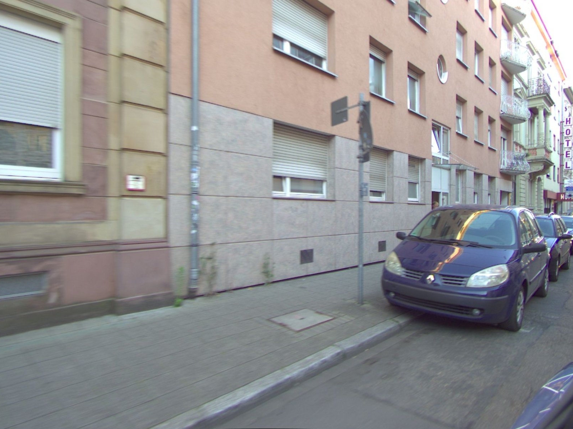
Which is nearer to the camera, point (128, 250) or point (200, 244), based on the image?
point (128, 250)

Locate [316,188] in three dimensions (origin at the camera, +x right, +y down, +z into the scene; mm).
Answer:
(663, -563, 8065)

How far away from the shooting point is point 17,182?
3.81 meters

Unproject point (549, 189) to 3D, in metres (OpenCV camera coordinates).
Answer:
(20.13, -1.86, 28.28)

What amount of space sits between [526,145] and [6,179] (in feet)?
87.5

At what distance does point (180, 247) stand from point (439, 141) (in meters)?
10.9

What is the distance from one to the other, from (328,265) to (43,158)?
5.65 meters

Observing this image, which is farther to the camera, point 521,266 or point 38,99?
point 521,266

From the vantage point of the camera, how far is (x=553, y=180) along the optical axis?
3078 cm

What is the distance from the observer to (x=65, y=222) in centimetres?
418

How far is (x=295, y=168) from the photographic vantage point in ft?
24.5

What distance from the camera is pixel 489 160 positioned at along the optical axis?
55.5 ft

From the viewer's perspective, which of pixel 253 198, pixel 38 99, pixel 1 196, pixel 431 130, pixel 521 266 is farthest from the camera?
pixel 431 130

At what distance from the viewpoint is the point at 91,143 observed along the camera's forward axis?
4.44m

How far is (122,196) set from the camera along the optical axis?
4656 mm

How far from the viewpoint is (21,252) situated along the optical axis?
3.79 meters

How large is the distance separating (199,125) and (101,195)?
181cm

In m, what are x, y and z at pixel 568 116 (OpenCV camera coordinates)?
(26.82, -8.99, 35.17)

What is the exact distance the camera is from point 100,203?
4.55m

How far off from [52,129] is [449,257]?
5299 mm

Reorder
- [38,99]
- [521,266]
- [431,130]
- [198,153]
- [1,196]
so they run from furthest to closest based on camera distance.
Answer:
[431,130]
[198,153]
[521,266]
[38,99]
[1,196]

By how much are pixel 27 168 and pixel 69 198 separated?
557 millimetres

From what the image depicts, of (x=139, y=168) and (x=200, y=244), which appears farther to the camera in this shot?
(x=200, y=244)
